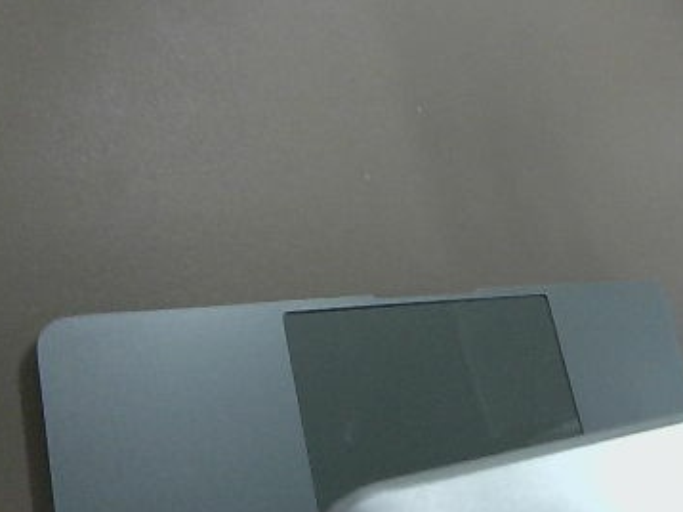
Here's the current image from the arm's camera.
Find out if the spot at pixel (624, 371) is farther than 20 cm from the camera Yes
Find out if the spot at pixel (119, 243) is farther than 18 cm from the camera Yes
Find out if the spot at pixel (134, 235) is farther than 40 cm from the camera No
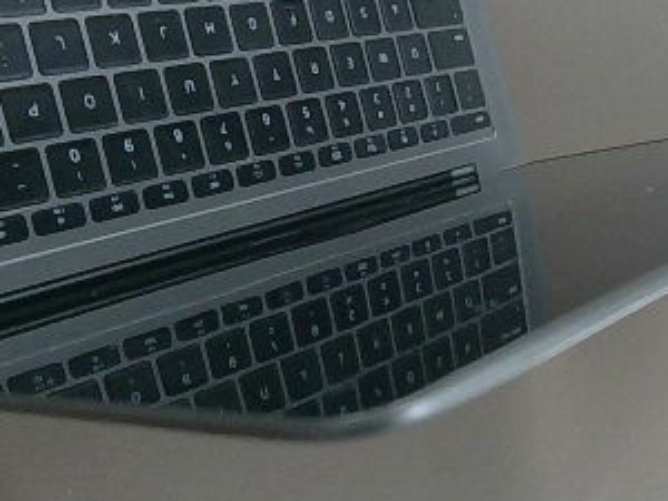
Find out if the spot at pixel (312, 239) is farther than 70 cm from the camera No
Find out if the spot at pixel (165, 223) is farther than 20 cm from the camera Yes
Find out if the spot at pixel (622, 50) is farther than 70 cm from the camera No
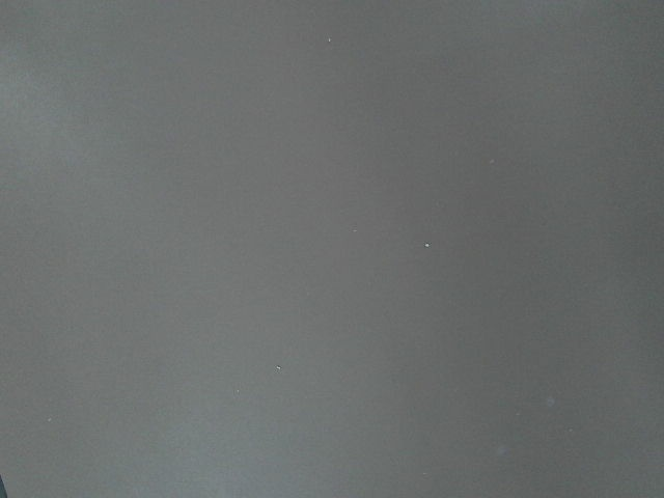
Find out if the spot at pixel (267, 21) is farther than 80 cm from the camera No
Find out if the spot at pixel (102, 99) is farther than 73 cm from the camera No
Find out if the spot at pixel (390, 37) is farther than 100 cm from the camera No
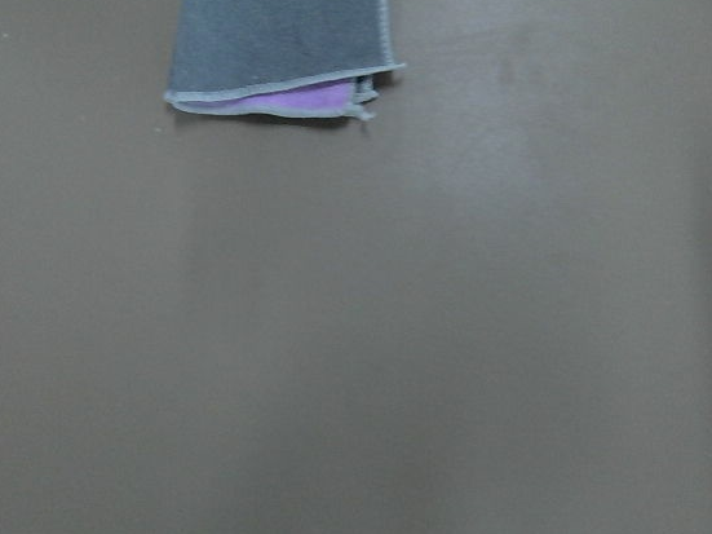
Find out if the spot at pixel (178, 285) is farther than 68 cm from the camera No
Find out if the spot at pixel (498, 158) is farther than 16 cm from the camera Yes
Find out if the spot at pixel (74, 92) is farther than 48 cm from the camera No
